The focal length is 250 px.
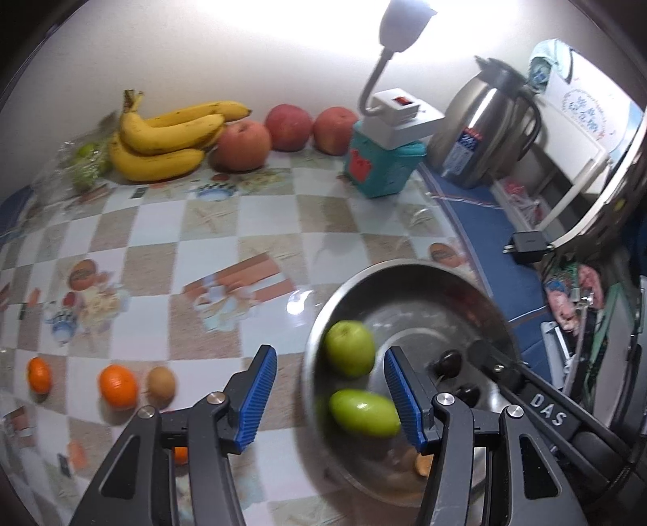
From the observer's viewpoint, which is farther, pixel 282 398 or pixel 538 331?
pixel 538 331

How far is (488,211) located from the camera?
0.39 meters

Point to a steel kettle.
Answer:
(491,130)

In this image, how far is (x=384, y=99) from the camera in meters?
0.19

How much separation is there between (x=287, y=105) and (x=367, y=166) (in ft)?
0.54

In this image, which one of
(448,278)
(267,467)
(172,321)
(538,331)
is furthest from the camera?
(538,331)

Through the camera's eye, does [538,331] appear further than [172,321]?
Yes

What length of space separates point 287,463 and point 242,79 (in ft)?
1.60

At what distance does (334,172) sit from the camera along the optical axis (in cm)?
32.8

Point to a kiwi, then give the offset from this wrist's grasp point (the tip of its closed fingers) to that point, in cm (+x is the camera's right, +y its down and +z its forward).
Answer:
(160, 383), offset (-12.4, 3.9, 1.3)

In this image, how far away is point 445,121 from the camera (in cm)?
34.6

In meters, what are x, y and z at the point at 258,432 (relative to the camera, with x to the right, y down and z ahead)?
(-0.054, 0.114, 0.163)

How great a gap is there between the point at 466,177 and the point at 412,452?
45.6 centimetres

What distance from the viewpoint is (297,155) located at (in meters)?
0.34

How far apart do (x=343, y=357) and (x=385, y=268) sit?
91mm

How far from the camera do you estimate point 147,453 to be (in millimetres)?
40

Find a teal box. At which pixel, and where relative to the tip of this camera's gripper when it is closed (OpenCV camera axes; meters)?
(382, 170), offset (0.067, -0.174, 0.145)

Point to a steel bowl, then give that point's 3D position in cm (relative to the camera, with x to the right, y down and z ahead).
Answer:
(408, 271), at (7.9, -1.3, 23.3)

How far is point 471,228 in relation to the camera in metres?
0.34

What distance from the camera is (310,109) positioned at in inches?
13.47

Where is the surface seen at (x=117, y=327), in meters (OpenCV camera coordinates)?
(-0.198, 0.040, 0.168)
